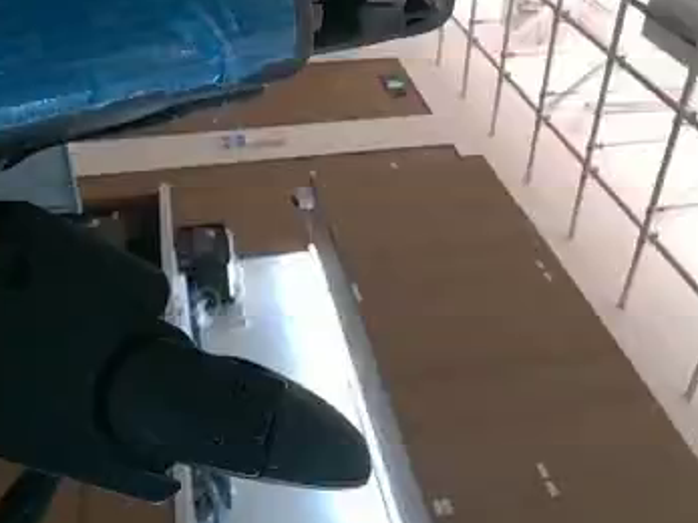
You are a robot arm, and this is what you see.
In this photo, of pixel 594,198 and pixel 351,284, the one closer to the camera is pixel 351,284.
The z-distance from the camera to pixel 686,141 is 12.4 feet.
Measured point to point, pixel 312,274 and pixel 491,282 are 2.7 feet apart.
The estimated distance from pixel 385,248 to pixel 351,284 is 1.0 feet.
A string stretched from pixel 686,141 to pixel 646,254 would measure 1.9 feet.
